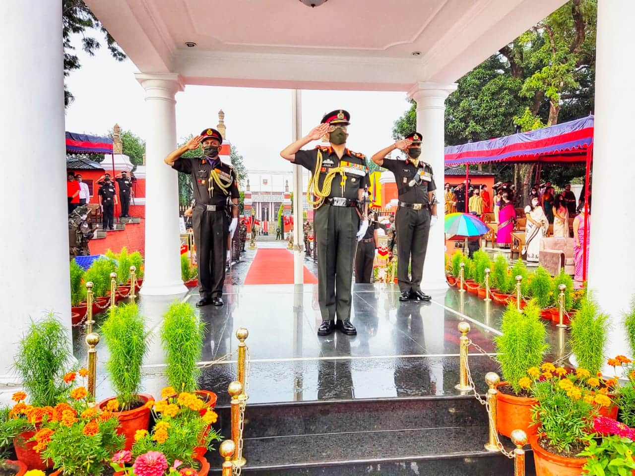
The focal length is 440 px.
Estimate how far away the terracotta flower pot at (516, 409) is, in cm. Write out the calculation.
Edge pixels: (506, 382), (506, 437)
Physical size ≈ 33.0 cm
Apparent size = 437 − 382 = 55 px
Depth = focal length × physical size / apparent size = 440 × 33.0 / 55 = 264.0 cm
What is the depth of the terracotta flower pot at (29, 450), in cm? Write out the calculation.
Edge pixels: (24, 431), (44, 470)
Physical size ≈ 22.3 cm
Apparent size = √((44 − 24)² + (470 − 431)²) = 44 px
Depth = focal length × physical size / apparent size = 440 × 22.3 / 44 = 223.0 cm
